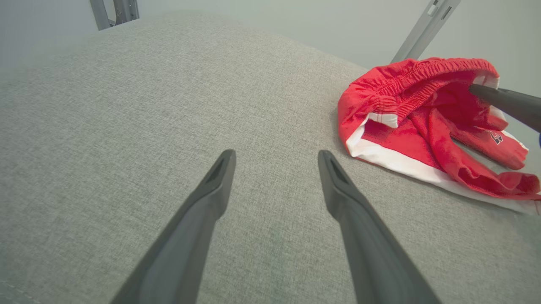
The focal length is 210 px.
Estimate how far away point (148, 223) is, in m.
0.13
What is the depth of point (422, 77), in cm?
20.1
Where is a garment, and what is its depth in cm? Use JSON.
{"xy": [427, 127], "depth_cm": 23.4}
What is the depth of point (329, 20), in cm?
57.5
